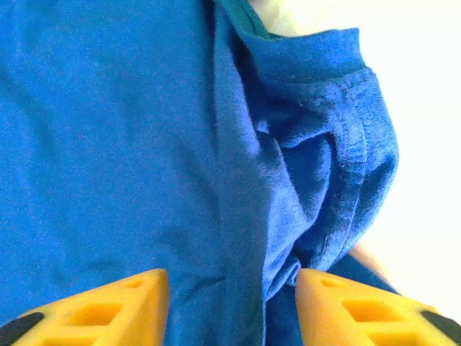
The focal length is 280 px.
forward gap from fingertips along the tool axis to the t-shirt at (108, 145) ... 9.8 centimetres
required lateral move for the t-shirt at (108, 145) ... Left
